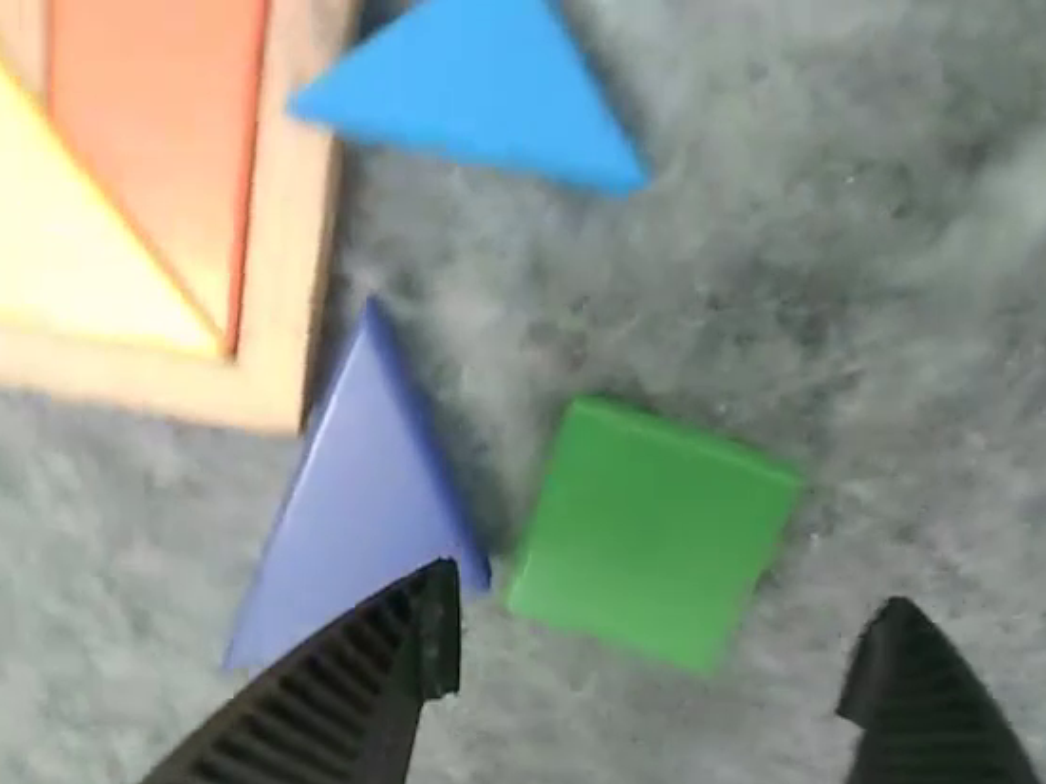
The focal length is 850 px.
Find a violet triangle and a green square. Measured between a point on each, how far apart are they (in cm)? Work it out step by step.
Violet triangle: at (357, 502), depth ≈ 13.0 cm
Green square: at (650, 534), depth ≈ 13.0 cm
Gap across the image ≈ 4.5 cm
Depth gap = 13.0 - 13.0 = 0.0 cm
Total distance = sqrt(gap across the image^2 + depth gap^2) = sqrt(4.5^2 + 0.0^2) = 4.5 cm
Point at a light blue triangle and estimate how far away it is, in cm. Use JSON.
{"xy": [471, 86], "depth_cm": 11.1}
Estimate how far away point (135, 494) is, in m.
0.141
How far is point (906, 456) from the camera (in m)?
0.136
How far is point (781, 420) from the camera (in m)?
0.134
